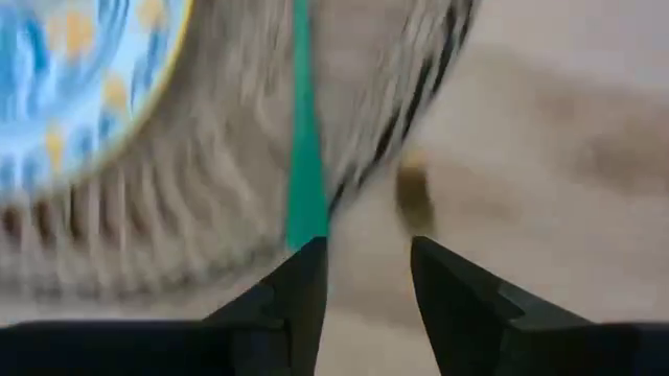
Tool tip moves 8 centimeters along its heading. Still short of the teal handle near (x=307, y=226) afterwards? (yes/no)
No.
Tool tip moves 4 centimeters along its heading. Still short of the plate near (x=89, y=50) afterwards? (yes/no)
Yes.
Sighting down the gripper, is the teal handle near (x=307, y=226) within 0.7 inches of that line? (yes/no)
No.
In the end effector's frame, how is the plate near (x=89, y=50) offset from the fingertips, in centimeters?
It's 11.3 centimeters left, 6.1 centimeters up and 5.3 centimeters forward.
